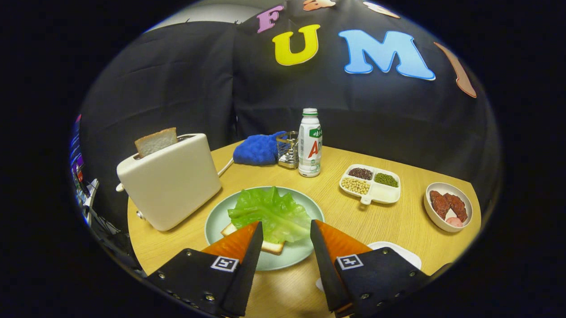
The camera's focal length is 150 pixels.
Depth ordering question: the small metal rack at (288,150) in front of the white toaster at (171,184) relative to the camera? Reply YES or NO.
NO
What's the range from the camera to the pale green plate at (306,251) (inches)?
I'd estimate 6.7 in.
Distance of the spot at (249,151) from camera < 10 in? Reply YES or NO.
NO
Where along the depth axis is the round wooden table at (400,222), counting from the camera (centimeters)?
I'd estimate 19.6 cm.
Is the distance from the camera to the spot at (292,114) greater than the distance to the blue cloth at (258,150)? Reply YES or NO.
YES
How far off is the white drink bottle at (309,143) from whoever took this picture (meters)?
The white drink bottle at (309,143) sits about 0.369 m away.
